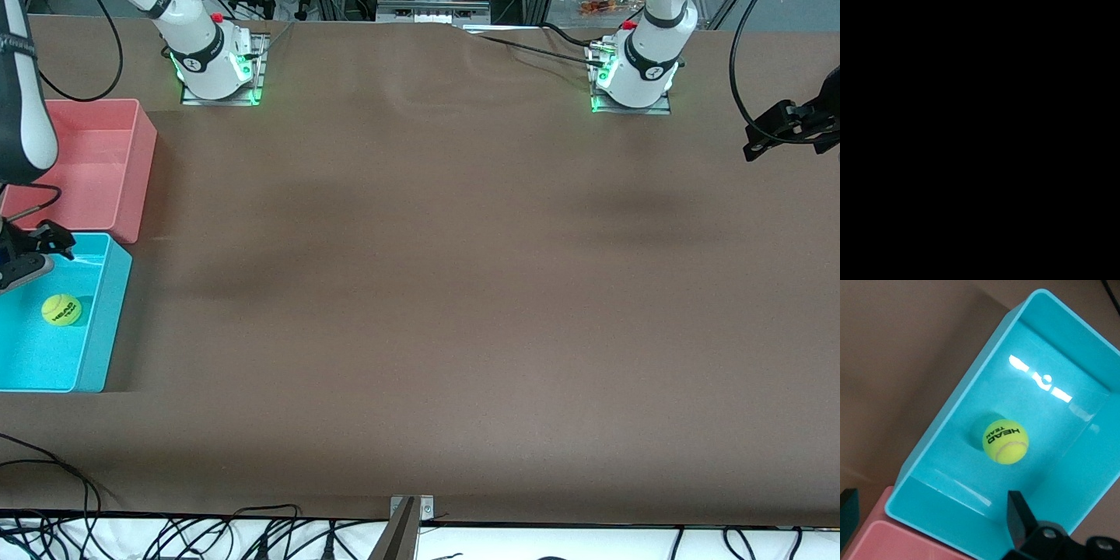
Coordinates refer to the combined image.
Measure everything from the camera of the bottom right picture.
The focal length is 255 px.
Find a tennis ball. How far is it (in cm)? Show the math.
Location: (1005, 440)
Endpoints: (987, 427), (1023, 455)
Size in the image = √((1023 - 987)² + (455 - 427)²) = 46 px
True size ≈ 6.3 cm
Depth = focal length · true size / size in the image = 255 · 6.3 / 46 = 34.9 cm
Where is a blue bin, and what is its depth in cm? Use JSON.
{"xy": [956, 399], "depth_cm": 29.6}
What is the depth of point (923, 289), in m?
0.347
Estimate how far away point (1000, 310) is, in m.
0.365
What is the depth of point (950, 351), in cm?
37.0
